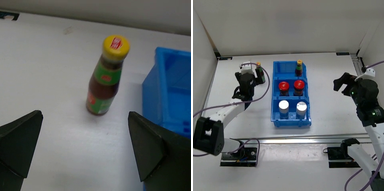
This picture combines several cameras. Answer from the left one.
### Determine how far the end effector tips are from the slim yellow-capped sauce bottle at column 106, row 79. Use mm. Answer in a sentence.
Distance from the claw tips to the slim yellow-capped sauce bottle at column 106, row 79 is estimated at 88 mm.

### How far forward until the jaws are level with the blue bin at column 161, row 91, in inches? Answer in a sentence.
Depth-wise, along the approach, the blue bin at column 161, row 91 lies in front of the fingers by 3.4 in.

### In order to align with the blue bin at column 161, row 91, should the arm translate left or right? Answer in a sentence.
Aligning the TCP with the blue bin at column 161, row 91 requires a shift to the right.

